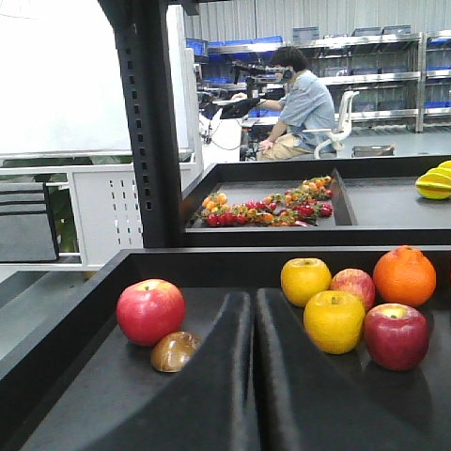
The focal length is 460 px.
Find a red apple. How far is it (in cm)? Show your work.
Location: (151, 305)
Opposite edges: (121, 325), (181, 295)
Span in pixels = sqrt((181 - 121)**2 + (325 - 295)**2) = 67 px
Physical span ~ 9.0 cm
Depth = focal length * physical span / span in pixels = 460 * 9.0 / 67 = 61.8 cm
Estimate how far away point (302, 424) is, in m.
0.064
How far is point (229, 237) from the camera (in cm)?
92.6
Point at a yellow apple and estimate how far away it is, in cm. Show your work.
Location: (334, 314)
Opposite edges: (304, 316), (362, 327)
Span in pixels = sqrt((362 - 304)**2 + (327 - 316)**2) = 59 px
Physical span ~ 7.7 cm
Depth = focal length * physical span / span in pixels = 460 * 7.7 / 59 = 60.0 cm
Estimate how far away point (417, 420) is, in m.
0.506
